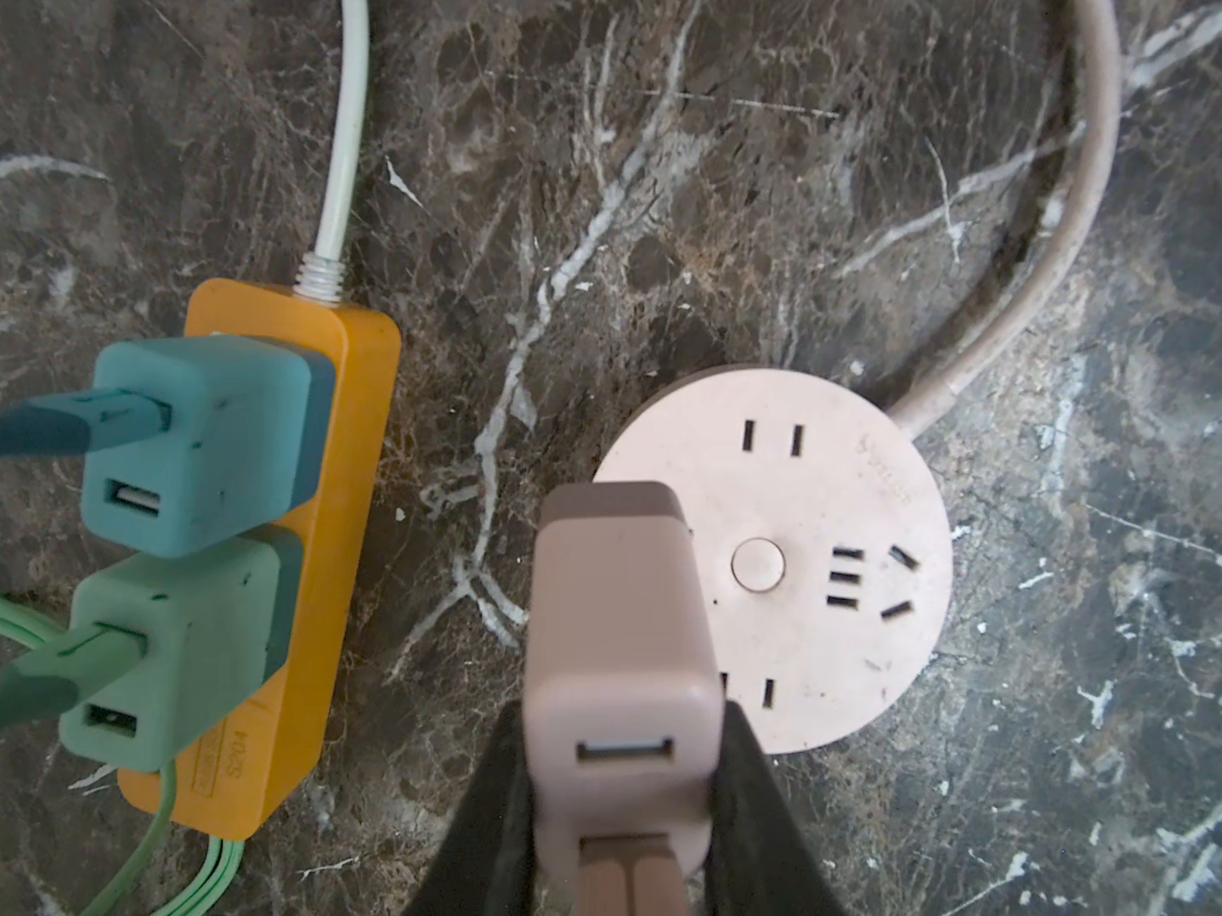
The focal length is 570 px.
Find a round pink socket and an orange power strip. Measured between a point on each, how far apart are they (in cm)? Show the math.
Round pink socket: pixel (809, 557), depth: about 15.3 cm
Orange power strip: pixel (316, 545), depth: about 16.7 cm
Offset in the image plane: about 14.0 cm
Depth offset = 16.7 - 15.3 = 1.4 cm
Straight-line distance = sqrt(offset in the image plane^2 + depth offset^2) = sqrt(14.0^2 + 1.4^2) = 14.1 cm
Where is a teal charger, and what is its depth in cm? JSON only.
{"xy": [201, 443], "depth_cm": 11.6}
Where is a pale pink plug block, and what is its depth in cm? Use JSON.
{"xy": [620, 647], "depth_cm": 7.3}
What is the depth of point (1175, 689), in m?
0.17
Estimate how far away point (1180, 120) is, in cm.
16.0
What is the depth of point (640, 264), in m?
0.18
